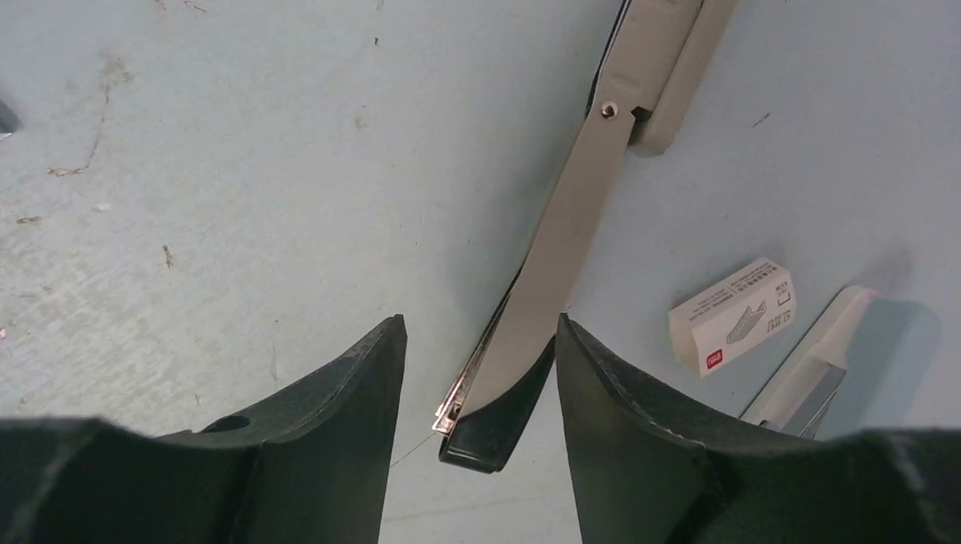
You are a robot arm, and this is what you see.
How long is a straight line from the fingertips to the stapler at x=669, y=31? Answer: 11.4 cm
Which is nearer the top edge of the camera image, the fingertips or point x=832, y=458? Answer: the fingertips
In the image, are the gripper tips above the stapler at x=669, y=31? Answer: no
